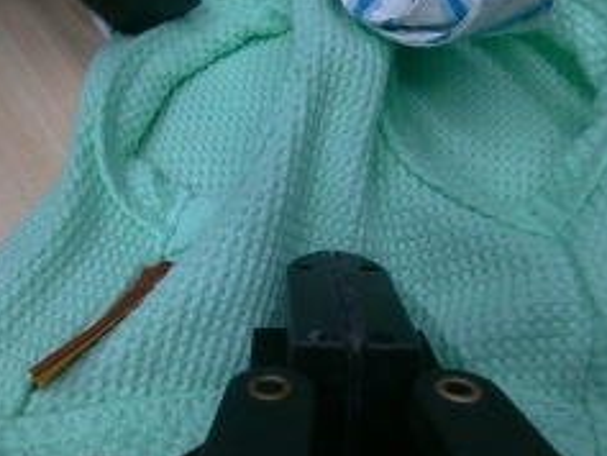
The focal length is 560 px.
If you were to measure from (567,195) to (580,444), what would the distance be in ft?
0.142

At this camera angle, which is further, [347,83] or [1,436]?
[347,83]

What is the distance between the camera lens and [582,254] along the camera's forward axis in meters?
0.097

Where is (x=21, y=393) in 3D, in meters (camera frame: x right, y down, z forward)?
(-0.048, 0.028, 0.091)

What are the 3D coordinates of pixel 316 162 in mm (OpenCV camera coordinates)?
(2, -13, 109)

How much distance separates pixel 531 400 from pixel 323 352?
41 millimetres

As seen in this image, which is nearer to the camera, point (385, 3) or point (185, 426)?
point (185, 426)

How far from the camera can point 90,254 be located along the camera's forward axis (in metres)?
0.104

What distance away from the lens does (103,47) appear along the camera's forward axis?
0.500 ft

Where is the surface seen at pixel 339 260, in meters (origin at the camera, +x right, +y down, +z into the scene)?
(0.006, 0.005, 0.094)

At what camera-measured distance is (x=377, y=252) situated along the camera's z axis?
4.05 inches

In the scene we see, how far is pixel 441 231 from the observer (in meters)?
0.102

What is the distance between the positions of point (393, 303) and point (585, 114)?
69mm

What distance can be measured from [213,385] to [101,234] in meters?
0.038

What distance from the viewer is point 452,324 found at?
0.309 feet

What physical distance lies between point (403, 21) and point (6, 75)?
10.8 centimetres

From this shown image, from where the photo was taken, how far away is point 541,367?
0.299 ft

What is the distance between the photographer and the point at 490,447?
0.191 ft

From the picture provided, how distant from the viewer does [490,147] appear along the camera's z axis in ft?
0.386

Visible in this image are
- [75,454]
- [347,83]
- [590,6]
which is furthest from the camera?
[590,6]

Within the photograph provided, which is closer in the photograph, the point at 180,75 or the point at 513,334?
the point at 513,334

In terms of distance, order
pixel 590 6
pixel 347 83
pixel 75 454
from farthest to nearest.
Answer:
pixel 590 6, pixel 347 83, pixel 75 454

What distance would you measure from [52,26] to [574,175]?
143 millimetres
